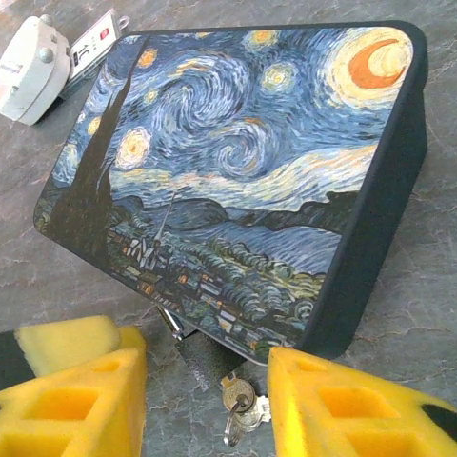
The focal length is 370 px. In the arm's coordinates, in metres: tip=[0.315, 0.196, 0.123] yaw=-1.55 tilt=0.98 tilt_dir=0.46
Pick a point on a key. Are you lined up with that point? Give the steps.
Key: pixel (241, 407)
Where the gripper would land if lowered straight down: (264, 368)
Offset right in the picture ~ -0.043 m
Offset up in the picture ~ -0.016 m
Picture right, in the arm's axes = (cos(yaw), sin(yaw)) = (cos(-1.55), sin(-1.55)) = (0.021, -1.000)
Picture up, in the arm's axes = (-sin(yaw), cos(yaw)) = (1.000, 0.021)
Move = offset right * picture right + offset up * picture up = -0.043 * (0.021, -1.000) + (-0.016) * (1.000, 0.021) = (-0.017, 0.043) m
New position = tip + move = (0.315, 0.196) + (-0.017, 0.043) = (0.298, 0.239) m
Distance to move = sqrt((-0.017)**2 + 0.043**2) = 0.046 m
Lined up (within 0.02 m)? 0.046 >= 0.02, so no
